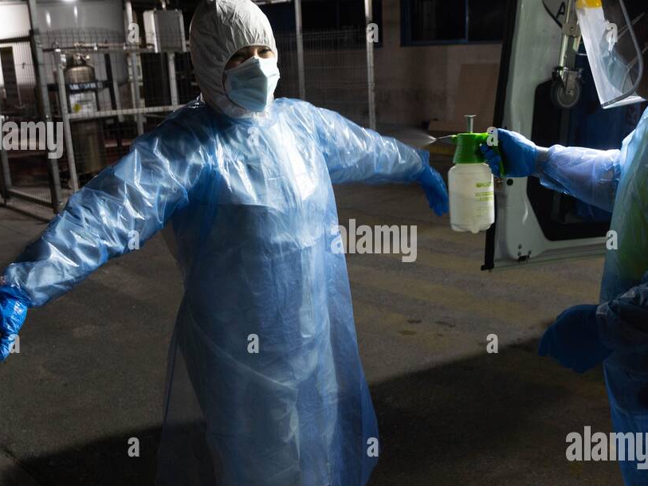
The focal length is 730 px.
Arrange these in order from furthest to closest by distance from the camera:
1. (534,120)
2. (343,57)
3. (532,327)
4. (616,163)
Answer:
(343,57), (532,327), (534,120), (616,163)

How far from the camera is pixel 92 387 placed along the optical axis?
147 inches

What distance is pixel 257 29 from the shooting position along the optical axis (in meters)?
2.03

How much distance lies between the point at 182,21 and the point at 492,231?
267 inches

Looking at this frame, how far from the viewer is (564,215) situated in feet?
10.7

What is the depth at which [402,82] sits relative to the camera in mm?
13167

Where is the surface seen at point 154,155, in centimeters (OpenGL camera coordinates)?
(-44, 22, -193)

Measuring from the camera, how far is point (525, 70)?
9.65 ft

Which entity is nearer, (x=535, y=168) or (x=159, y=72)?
(x=535, y=168)

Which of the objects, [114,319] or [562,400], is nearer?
[562,400]

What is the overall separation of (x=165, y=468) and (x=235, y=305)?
565mm

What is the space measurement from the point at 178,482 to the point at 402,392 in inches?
61.3

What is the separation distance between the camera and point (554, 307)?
14.5 feet

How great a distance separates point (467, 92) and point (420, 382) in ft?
29.3

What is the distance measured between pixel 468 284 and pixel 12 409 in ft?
9.54

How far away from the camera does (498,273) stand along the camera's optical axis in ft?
16.8

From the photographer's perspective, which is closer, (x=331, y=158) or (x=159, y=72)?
(x=331, y=158)

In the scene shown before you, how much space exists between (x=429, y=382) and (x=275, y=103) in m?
1.84

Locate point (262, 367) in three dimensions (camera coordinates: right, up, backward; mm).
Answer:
(-167, -342, -1995)

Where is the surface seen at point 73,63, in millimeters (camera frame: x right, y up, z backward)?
(-2834, 2036, -8629)

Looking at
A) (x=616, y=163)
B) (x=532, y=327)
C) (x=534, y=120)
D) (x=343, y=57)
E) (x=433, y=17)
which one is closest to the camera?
(x=616, y=163)

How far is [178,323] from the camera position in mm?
2099

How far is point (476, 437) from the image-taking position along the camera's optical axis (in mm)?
3011
